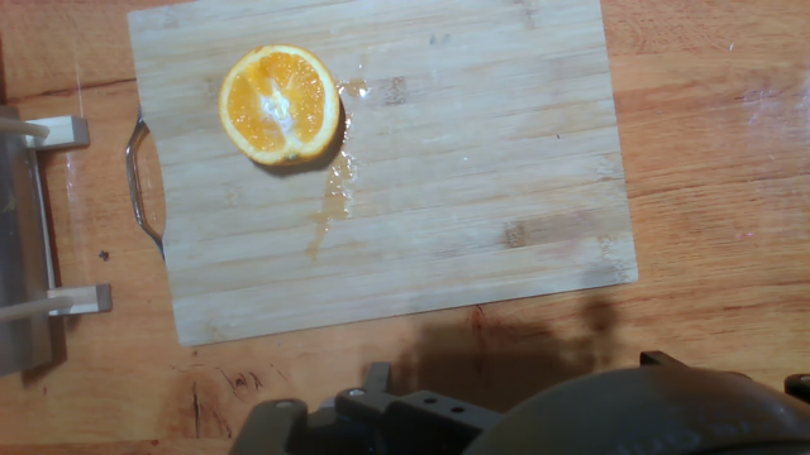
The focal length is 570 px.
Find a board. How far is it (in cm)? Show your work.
Position in the image: (460, 210)
Opposite edges: (164, 178), (615, 112)
Size in the image = √((615 − 164)² + (178 − 112)²) = 456 px
True size ≈ 32.4 cm
Depth = focal length × true size ÷ size in the image = 570 × 32.4 ÷ 456 = 40.5 cm
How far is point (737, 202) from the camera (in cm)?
41.7
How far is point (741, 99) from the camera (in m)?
0.414
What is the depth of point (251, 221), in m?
0.410
